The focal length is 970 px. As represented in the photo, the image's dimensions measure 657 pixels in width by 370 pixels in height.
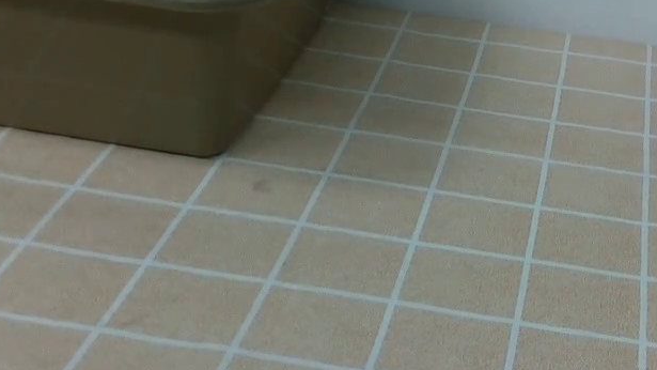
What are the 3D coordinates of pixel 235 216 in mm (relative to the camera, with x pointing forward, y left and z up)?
(414, 38, -13)

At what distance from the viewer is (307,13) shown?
519mm

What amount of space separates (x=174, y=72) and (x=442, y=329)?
0.153m

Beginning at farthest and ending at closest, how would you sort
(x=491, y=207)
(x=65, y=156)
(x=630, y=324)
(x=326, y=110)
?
1. (x=326, y=110)
2. (x=65, y=156)
3. (x=491, y=207)
4. (x=630, y=324)

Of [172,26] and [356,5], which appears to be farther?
[356,5]

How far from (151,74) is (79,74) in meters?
0.032

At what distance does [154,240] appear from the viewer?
399 mm

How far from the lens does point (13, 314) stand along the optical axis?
0.363 metres

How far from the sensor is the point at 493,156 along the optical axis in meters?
0.455

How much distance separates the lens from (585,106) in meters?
0.498

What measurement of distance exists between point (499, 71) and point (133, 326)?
0.262 meters

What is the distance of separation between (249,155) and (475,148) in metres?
0.105

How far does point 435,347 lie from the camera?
34.6 cm

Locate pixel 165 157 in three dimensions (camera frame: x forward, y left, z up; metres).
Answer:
(0.450, 0.071, 0.012)

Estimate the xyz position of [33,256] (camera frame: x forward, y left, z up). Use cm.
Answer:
(39.1, 11.0, -2.8)

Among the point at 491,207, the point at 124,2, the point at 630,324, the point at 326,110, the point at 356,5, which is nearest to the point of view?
the point at 630,324

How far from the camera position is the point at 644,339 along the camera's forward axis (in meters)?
0.347

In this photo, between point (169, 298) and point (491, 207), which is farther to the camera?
point (491, 207)

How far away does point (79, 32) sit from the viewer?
407 millimetres

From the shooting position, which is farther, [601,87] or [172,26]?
[601,87]

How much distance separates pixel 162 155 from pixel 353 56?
0.137 meters

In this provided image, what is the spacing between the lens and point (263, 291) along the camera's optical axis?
14.67 inches

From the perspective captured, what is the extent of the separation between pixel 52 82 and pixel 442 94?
18.6 cm
